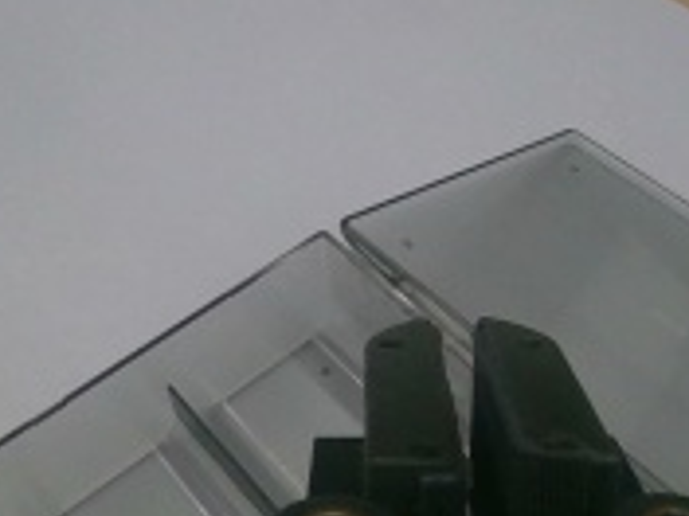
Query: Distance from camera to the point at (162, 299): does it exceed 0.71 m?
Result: nope
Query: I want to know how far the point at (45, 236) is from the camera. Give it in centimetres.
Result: It's 31.8 cm away.
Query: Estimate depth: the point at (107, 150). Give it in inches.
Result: Estimated at 13.7 in.
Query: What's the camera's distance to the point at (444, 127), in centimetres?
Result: The depth is 34.8 cm.
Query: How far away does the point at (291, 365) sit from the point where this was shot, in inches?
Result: About 10.8 in from the camera.
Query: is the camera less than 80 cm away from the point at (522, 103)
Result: yep
